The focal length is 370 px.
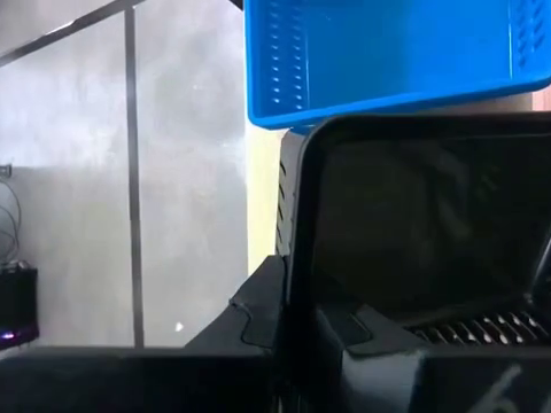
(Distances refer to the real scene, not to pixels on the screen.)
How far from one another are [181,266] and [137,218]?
14.08 inches

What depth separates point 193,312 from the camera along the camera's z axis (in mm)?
1602

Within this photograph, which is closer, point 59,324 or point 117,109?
point 117,109

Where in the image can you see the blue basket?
(404, 57)

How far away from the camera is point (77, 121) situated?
78.53 inches

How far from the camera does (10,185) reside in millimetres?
2386

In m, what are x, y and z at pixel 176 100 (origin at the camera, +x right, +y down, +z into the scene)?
(-0.443, -0.473, 1.637)

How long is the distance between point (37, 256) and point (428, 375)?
8.803 ft

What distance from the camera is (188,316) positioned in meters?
1.613

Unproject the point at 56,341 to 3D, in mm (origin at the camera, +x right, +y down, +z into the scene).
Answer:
(-1310, 808, 2138)

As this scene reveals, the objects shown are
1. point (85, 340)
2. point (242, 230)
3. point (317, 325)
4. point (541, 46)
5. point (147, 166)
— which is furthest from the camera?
point (85, 340)

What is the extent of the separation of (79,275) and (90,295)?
133 millimetres

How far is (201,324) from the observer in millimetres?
1581

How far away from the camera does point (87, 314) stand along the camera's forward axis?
197.5cm

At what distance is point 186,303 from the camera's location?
162.0 cm

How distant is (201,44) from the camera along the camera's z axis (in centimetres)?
156.3

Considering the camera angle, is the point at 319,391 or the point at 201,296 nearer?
the point at 319,391

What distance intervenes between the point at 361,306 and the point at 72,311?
2373mm
